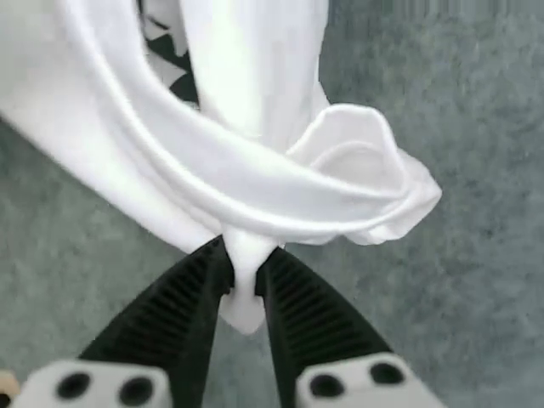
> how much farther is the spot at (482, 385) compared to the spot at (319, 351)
17.5 centimetres
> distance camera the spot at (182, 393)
8.2 centimetres
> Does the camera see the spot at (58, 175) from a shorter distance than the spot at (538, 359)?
Yes
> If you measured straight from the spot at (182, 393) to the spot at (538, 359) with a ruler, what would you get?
26.9 centimetres
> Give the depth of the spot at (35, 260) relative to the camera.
20.8 centimetres
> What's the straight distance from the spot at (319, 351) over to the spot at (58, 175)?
16.0 centimetres
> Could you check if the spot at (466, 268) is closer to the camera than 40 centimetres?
Yes
